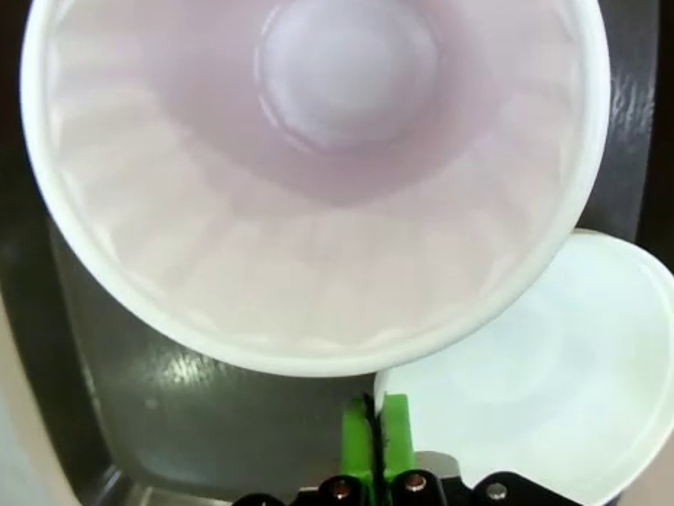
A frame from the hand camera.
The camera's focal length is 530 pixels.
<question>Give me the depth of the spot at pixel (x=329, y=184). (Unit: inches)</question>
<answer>6.3</answer>
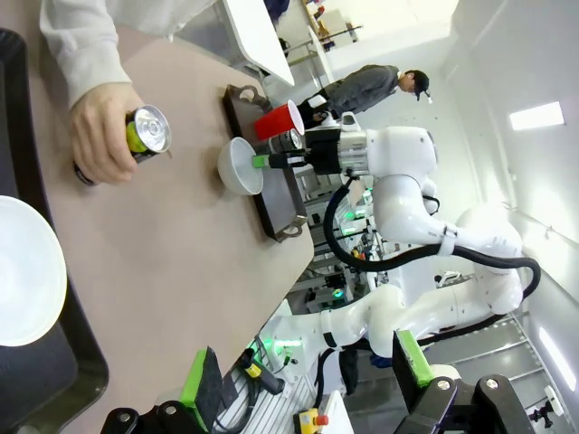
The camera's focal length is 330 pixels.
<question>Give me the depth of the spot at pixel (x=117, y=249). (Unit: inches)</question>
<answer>15.3</answer>
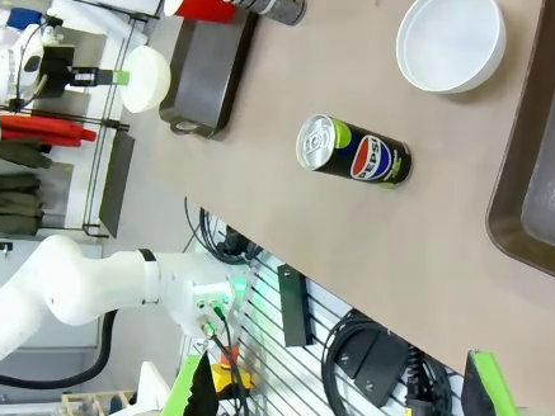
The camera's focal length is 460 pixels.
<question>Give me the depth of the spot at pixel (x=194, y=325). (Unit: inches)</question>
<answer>37.2</answer>
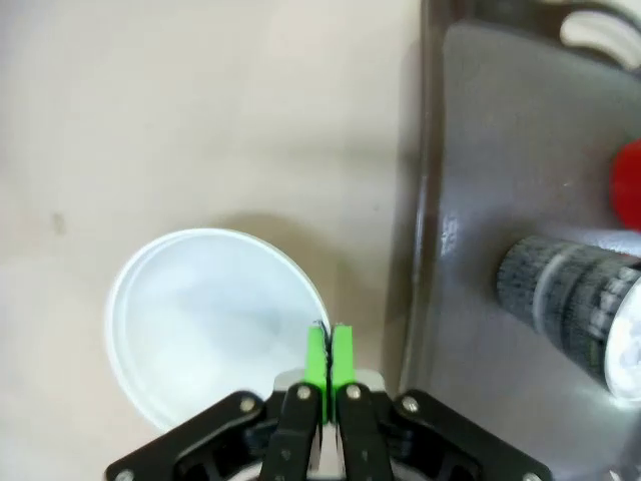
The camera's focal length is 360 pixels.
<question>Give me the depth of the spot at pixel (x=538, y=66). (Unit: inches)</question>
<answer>7.0</answer>
